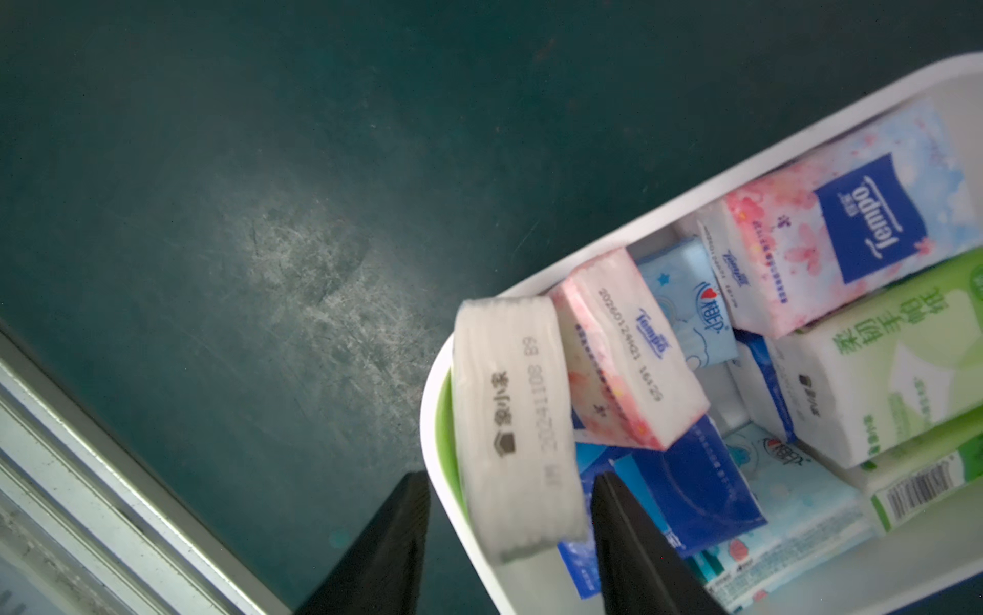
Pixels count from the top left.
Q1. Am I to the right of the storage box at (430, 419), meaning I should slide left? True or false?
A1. true

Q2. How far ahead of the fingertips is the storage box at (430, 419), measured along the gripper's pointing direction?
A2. 0.8 in or so.

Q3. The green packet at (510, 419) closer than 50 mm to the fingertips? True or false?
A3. true

